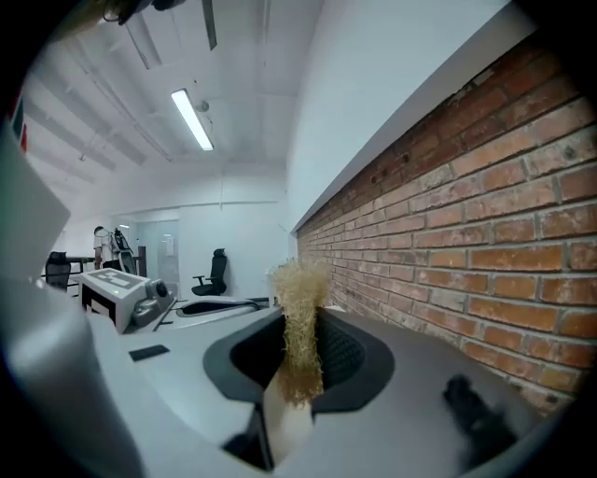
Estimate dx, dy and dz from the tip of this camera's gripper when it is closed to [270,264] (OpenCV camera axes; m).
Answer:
(-0.612, 0.496, 2.751)

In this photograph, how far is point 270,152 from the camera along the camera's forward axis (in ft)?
9.041

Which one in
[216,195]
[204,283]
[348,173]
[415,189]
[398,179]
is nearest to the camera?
[415,189]

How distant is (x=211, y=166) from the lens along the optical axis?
2.756m

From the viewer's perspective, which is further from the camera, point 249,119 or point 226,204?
point 226,204

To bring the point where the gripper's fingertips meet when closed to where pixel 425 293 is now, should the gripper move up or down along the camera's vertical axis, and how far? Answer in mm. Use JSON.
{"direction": "down", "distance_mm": 123}

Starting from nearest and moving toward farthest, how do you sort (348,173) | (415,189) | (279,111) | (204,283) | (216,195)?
1. (415,189)
2. (348,173)
3. (279,111)
4. (204,283)
5. (216,195)

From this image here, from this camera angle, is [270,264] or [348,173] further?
[270,264]

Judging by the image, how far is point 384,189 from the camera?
52.5 cm

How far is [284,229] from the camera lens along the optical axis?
298.7 centimetres

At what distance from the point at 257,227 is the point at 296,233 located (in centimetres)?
81.5

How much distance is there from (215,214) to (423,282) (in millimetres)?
3295

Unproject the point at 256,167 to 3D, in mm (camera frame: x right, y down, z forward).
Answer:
(-983, -1618, 2958)

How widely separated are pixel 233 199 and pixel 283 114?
190.3 cm

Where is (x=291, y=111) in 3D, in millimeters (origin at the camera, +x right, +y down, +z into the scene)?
(-130, -1962, 1749)

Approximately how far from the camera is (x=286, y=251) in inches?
116.29

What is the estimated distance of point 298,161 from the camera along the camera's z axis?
1663 mm

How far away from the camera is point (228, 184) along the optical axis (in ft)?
9.210

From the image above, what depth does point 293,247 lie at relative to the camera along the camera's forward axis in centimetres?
290.2

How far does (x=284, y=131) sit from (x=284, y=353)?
289.8 centimetres

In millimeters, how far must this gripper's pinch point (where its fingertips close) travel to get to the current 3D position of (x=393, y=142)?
593

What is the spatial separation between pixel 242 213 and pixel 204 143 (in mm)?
1508

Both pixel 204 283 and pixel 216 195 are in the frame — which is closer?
pixel 204 283

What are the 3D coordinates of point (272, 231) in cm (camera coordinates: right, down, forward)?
(-57.1, -13.1, 293.2)

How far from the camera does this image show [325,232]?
126.4cm

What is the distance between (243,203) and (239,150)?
1.177 meters

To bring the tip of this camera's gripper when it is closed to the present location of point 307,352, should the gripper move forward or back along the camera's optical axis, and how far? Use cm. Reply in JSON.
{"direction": "back", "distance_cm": 1.9}
